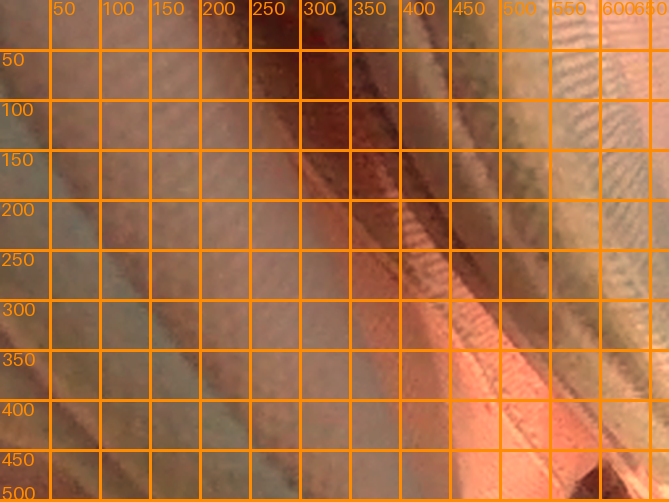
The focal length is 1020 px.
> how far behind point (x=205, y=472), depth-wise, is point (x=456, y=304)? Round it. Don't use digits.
One inch.
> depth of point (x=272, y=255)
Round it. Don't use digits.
Three inches.
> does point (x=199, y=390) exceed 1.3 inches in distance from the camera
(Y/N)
Y.
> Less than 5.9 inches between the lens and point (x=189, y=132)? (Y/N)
Y.
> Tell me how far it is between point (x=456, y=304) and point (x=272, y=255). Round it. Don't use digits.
One inch.
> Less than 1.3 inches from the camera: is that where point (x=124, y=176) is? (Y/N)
N.
